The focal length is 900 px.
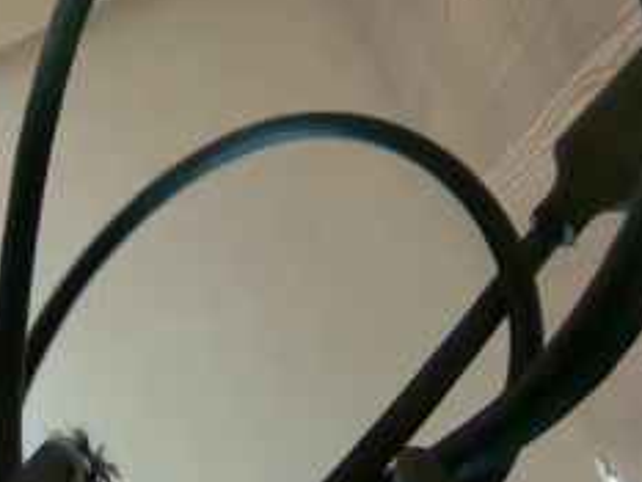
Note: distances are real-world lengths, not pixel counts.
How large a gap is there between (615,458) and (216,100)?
57.5cm

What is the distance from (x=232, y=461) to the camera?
995mm

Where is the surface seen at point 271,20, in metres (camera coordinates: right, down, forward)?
(-0.061, -0.266, 1.058)

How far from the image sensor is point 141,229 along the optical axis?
1028mm

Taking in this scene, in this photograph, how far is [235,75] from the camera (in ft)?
3.449

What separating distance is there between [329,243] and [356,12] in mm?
268

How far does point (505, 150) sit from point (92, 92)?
53.1 cm

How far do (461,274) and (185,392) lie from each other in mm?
333

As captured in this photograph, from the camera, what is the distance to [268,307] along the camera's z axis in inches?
40.00

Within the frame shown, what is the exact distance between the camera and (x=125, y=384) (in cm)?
100.9

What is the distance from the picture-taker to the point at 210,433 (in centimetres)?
99.9

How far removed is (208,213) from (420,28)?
1.133ft

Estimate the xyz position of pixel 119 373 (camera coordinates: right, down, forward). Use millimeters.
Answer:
(-228, 147, 1010)

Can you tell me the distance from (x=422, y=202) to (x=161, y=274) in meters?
0.309

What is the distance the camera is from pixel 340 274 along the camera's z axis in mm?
1019

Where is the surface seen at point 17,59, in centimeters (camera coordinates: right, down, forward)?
(-37.4, -22.4, 106.6)

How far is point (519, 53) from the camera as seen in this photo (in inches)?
24.66

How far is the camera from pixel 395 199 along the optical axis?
1.028 m
